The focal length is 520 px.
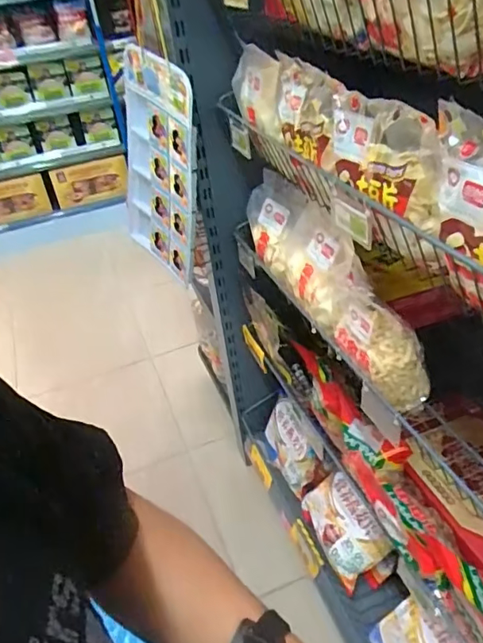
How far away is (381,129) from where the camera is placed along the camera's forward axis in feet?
2.131

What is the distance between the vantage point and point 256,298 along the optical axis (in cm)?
127.0

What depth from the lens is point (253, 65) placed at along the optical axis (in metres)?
1.021

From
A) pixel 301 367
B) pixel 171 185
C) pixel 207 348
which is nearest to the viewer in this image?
pixel 301 367

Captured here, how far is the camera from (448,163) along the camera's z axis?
54.0 cm

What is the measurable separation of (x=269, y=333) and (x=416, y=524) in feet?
1.768

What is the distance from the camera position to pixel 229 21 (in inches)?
45.93

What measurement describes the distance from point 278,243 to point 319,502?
0.730 m

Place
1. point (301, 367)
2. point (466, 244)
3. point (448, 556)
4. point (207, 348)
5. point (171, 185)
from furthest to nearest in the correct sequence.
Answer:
1. point (207, 348)
2. point (171, 185)
3. point (301, 367)
4. point (448, 556)
5. point (466, 244)

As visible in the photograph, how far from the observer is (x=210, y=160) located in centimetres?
129.2

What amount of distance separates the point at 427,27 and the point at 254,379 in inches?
47.54

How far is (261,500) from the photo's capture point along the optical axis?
5.634ft

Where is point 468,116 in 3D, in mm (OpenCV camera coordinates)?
(220, -199, 501)

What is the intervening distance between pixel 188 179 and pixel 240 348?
1.784 feet

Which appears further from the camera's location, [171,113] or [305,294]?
[171,113]

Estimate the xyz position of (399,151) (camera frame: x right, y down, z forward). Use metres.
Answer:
(0.212, -0.229, 0.697)

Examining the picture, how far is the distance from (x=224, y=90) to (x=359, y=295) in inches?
26.47

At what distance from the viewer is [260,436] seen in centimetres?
166.5

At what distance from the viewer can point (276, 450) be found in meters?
1.613

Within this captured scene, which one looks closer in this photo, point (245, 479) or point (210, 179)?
point (210, 179)

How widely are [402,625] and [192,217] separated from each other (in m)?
1.068

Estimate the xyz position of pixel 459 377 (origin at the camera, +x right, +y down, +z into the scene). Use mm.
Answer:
(488, 125, 1157)
